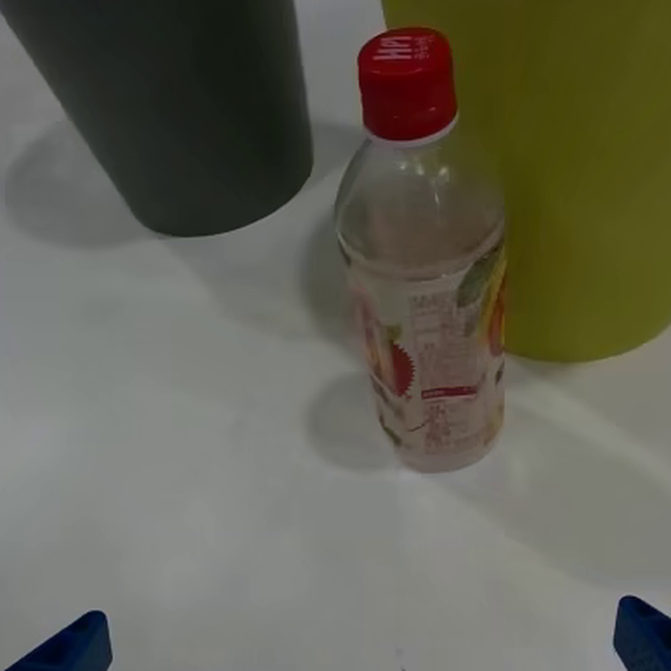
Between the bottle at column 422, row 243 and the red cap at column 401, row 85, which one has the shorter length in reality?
red cap
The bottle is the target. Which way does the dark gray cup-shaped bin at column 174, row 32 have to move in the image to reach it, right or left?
right
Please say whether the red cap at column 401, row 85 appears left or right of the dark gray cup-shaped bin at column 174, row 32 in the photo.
right
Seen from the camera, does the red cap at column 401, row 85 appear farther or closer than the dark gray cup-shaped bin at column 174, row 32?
closer
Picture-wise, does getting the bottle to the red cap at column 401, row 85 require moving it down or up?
up
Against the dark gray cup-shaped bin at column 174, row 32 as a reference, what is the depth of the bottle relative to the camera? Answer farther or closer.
closer
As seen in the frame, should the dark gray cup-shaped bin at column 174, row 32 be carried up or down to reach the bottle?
down
